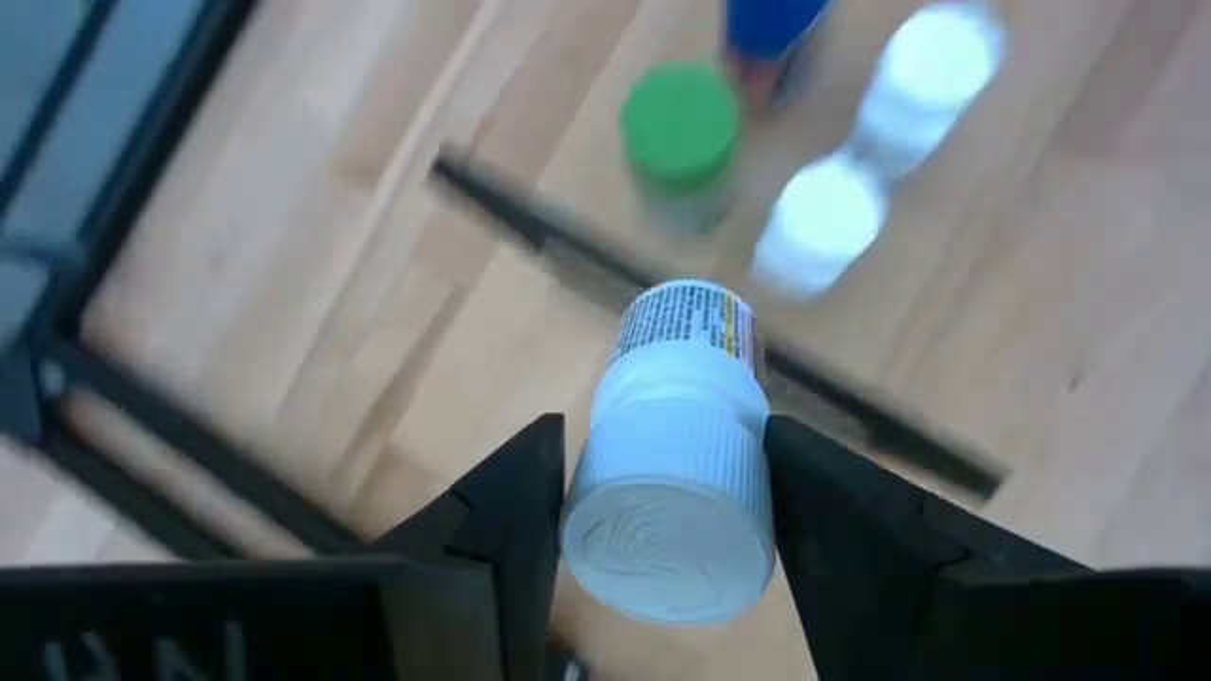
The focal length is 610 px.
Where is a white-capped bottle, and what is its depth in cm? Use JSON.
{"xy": [939, 63], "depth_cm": 23.1}
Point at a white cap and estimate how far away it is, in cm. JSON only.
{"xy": [829, 209], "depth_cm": 23.5}
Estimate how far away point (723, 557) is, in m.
0.09
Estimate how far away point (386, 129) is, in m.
0.40
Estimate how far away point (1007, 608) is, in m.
0.05
